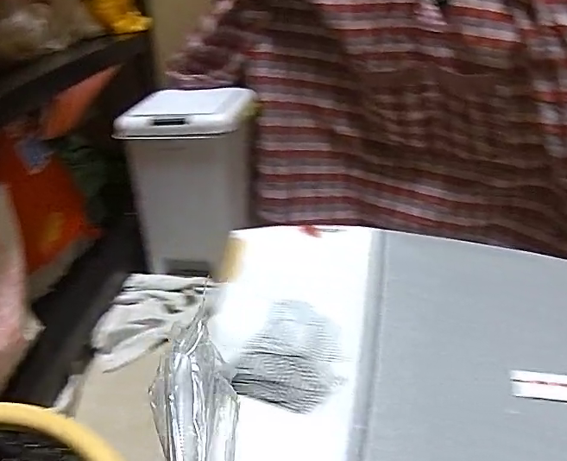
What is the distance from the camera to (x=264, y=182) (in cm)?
107.0

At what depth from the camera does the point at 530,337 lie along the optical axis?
424mm

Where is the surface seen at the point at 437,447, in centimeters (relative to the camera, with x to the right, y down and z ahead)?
(10.5, 13.4, 31.7)

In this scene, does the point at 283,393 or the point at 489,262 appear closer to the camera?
the point at 283,393

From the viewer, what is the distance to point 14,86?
594 mm

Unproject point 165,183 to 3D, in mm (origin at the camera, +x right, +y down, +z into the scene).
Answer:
(-199, -84, 900)

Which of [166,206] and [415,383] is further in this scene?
[166,206]

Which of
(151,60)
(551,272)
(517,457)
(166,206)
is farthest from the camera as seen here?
(151,60)

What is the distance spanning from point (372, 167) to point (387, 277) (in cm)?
62.1

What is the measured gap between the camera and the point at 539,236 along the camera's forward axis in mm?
881

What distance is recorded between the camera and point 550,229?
0.847 metres

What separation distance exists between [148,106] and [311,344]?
0.648m

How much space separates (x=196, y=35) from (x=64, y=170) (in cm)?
36.1

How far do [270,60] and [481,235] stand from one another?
51.4 cm

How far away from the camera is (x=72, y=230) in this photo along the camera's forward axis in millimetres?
838

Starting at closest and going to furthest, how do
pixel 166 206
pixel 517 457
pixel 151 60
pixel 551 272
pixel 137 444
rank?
pixel 517 457 < pixel 551 272 < pixel 137 444 < pixel 166 206 < pixel 151 60

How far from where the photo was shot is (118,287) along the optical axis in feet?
3.027

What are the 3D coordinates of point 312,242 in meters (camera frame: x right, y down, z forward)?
(0.029, 0.011, 0.530)

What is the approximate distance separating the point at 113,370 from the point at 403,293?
1.774 ft

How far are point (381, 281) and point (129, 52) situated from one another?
685mm

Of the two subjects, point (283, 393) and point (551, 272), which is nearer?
point (283, 393)

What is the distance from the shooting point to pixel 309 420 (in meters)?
0.328

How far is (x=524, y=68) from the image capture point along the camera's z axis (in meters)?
0.743
